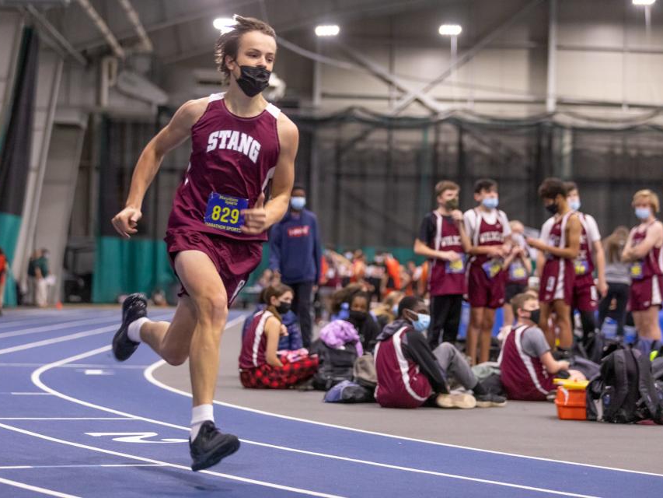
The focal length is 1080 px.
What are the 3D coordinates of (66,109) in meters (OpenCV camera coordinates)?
(-7.43, -3.91, 30.30)

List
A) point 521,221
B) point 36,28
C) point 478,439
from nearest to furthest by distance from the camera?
point 478,439
point 36,28
point 521,221

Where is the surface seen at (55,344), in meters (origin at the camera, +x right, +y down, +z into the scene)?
(-3.68, 1.27, 14.40)

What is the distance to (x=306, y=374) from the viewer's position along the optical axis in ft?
30.9

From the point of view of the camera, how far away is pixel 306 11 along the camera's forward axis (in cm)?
3126

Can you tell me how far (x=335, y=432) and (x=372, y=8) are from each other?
26464 mm

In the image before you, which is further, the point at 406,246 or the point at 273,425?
the point at 406,246

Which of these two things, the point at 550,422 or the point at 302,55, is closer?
the point at 550,422

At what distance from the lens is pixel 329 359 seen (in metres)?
9.34

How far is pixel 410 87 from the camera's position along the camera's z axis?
33.3 meters

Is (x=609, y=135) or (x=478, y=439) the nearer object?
(x=478, y=439)

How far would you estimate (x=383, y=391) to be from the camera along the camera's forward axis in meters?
7.94

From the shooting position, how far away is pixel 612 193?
3102 centimetres

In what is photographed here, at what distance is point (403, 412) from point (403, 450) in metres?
2.04

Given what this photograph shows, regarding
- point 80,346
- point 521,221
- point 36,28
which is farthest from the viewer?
point 521,221

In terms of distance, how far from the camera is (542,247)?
985 cm

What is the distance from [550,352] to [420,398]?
144cm

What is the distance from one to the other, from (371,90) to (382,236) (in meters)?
4.91

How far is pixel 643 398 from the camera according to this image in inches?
282

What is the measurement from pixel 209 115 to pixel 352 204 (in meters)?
26.9

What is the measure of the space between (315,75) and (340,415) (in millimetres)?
26970

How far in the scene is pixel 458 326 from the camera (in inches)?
406

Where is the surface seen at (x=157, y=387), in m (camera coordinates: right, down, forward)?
(-1.47, 1.16, 9.12)
